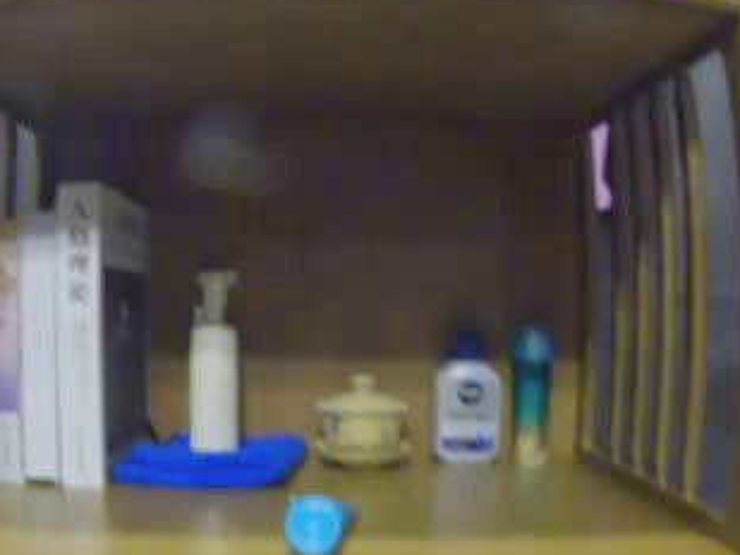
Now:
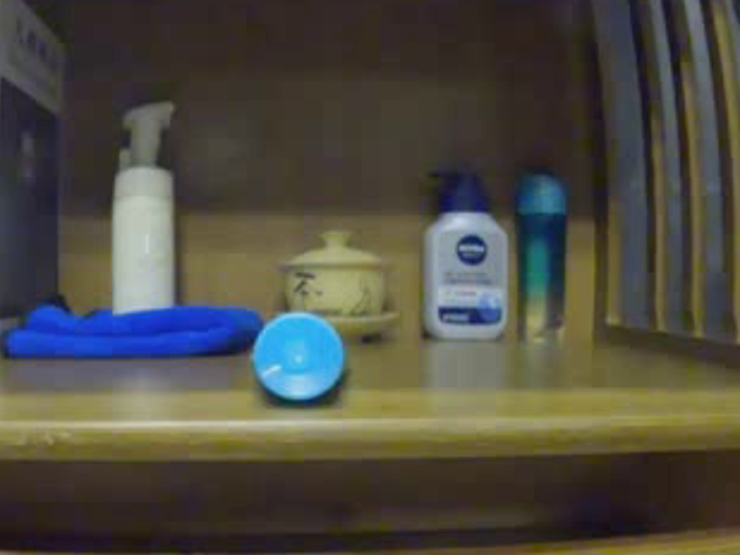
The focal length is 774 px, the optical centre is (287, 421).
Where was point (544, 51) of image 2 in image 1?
[543, 210]
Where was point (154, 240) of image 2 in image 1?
[222, 387]
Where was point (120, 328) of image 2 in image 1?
[198, 464]
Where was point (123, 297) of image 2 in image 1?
[199, 430]
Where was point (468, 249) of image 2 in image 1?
[467, 392]
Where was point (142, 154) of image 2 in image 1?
[212, 312]
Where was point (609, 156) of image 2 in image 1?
[590, 306]
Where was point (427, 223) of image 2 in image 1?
[437, 369]
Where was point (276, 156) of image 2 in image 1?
[319, 300]
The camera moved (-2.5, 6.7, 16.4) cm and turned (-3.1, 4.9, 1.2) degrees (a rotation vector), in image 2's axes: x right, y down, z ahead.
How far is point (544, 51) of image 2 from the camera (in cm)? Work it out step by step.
In image 1: (543, 210)
Lens distortion: too large to triangulate
Depth ≈ 52.5 cm
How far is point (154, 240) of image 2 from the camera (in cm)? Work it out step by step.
In image 1: (222, 387)
Lens distortion: too large to triangulate
Depth ≈ 51.2 cm
